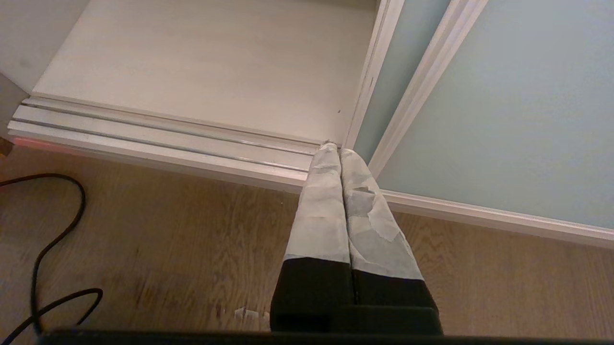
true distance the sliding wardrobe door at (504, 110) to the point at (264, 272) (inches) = 21.2
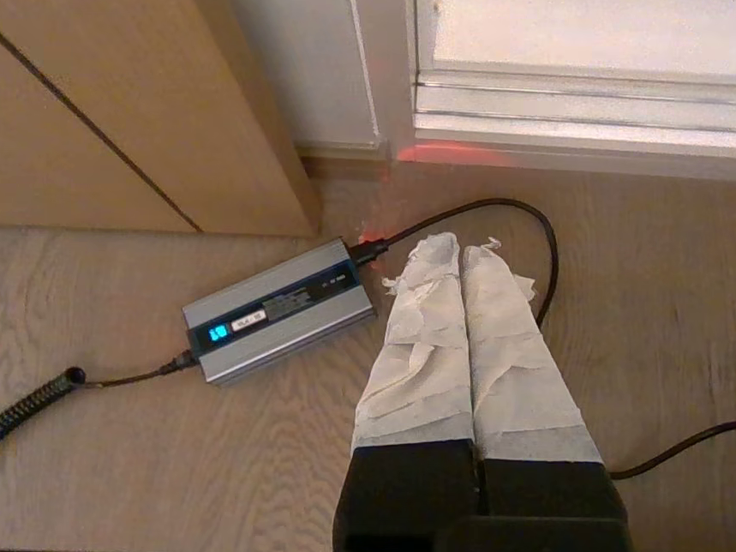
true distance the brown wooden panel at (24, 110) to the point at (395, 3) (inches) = 13.7
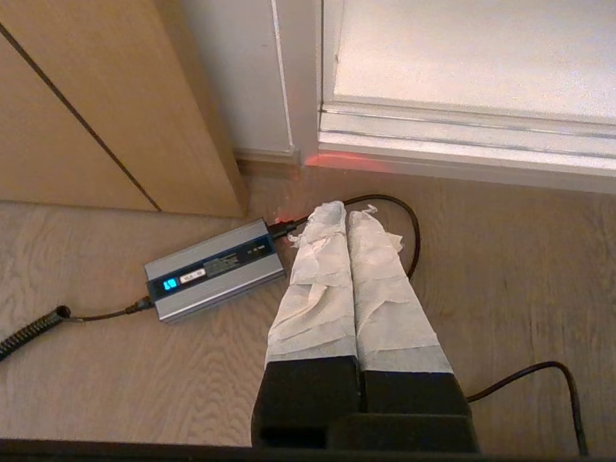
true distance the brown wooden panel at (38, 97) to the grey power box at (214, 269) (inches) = 13.8
